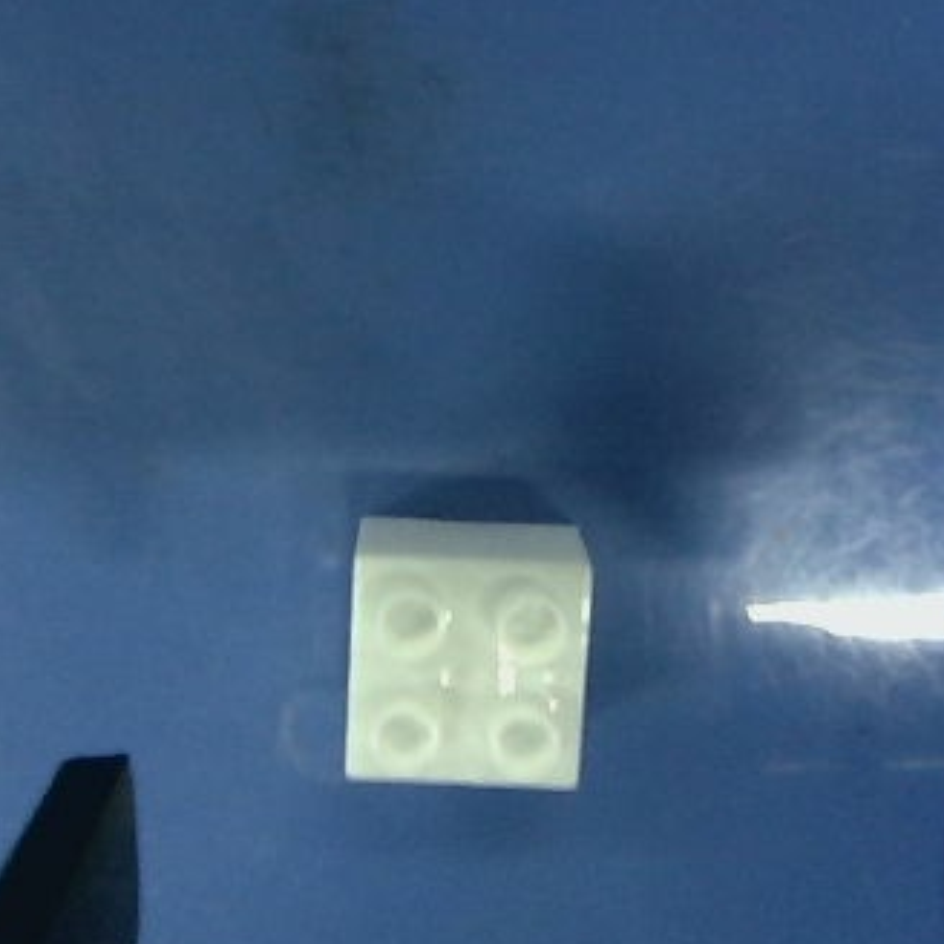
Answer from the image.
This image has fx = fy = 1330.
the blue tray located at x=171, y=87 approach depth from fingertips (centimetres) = 4
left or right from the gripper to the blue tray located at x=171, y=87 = left
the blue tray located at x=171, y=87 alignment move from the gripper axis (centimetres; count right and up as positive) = [-5, 8]
